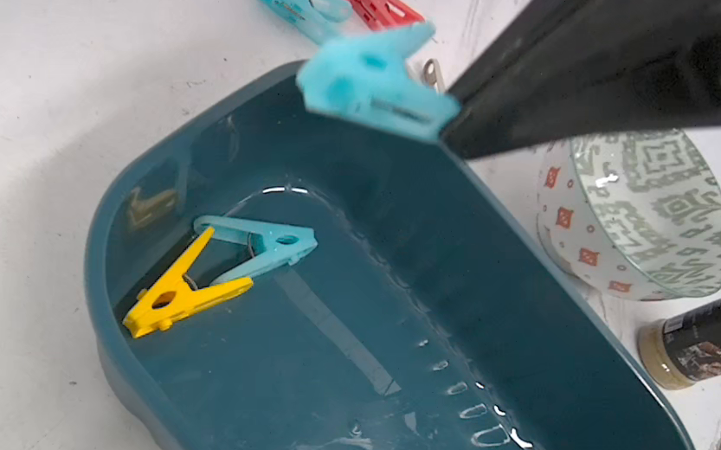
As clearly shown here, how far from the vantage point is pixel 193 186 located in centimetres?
22.3

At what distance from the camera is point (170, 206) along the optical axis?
0.213 meters

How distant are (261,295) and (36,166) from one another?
0.107 metres

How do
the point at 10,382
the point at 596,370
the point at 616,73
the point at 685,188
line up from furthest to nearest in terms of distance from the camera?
the point at 685,188, the point at 596,370, the point at 10,382, the point at 616,73

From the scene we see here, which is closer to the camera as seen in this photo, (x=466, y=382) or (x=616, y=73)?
(x=616, y=73)

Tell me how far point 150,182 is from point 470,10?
315 mm

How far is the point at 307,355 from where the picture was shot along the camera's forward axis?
252mm

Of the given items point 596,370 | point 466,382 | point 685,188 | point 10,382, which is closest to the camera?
point 10,382

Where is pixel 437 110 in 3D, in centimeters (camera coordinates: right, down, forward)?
(1.6, -2.4, 14.8)

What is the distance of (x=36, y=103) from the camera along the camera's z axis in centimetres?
23.4

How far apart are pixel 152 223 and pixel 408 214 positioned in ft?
0.384

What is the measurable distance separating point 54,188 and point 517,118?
173mm

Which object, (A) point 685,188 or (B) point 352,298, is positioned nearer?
(B) point 352,298

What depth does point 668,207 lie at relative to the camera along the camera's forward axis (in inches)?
16.06

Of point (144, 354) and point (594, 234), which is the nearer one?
point (144, 354)

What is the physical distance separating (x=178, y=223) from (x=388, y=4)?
208 mm

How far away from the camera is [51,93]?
0.785ft

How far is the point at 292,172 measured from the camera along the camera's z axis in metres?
0.282

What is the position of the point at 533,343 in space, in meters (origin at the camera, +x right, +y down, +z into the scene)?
(0.073, 0.051, 0.276)

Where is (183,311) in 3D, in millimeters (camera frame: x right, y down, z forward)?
(-70, 32, 220)

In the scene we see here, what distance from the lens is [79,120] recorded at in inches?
9.50

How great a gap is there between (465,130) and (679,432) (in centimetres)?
17.6

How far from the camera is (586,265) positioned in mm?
337
